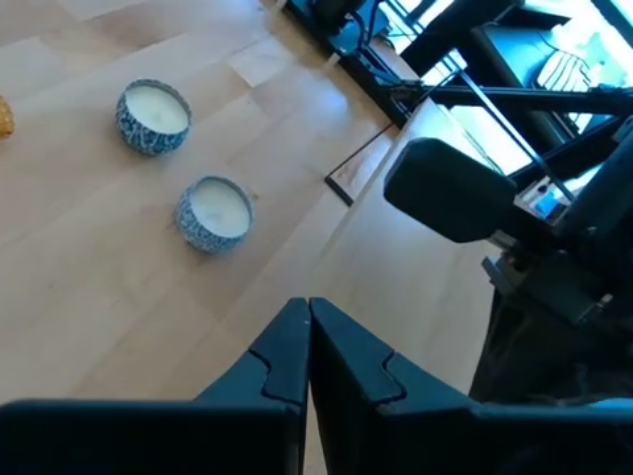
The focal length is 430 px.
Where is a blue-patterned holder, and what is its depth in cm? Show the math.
Position in the image: (153, 143)
Edge pixels: (153, 79), (153, 155)
Size in pixels = 155 − 79 = 76 px
Real size ≈ 6.8 cm
Distance from the camera = focal length × real size / size in pixels = 430 × 6.8 / 76 = 38.5 cm
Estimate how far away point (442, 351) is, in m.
0.24
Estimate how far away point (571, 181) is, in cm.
54.8
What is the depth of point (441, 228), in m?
0.15
